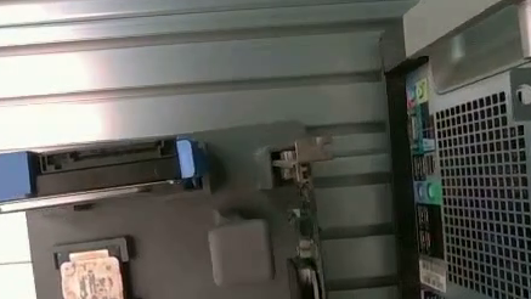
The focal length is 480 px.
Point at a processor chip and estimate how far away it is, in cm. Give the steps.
Location: (92, 281)
Edge pixels: (62, 289), (121, 280)
Size in the image = √((121 − 62)² + (289 − 280)²) = 60 px
True size ≈ 4.3 cm
Depth = focal length × true size ÷ size in the image = 480 × 4.3 ÷ 60 = 34.4 cm
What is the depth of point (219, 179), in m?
0.36
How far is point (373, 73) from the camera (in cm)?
36.9
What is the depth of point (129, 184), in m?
0.21
